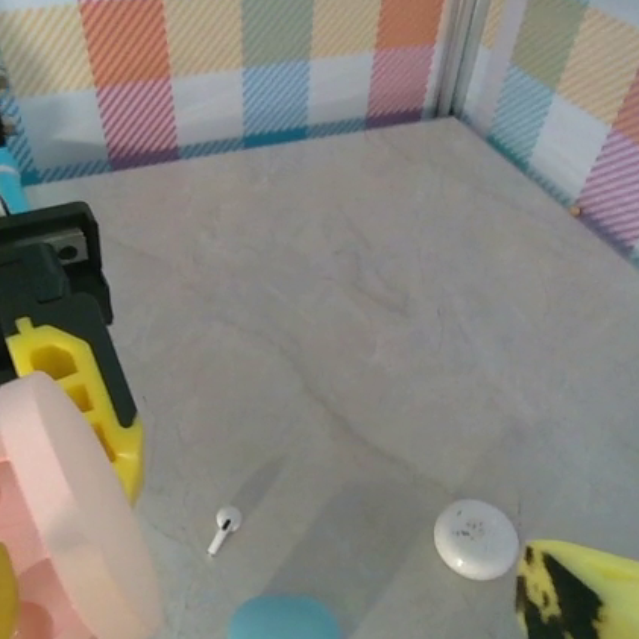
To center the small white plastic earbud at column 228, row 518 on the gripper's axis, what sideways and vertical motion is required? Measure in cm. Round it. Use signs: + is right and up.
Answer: (-2, -19)
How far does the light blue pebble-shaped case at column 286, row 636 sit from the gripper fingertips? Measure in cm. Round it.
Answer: 25
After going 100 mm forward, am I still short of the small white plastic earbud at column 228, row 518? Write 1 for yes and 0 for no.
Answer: 1
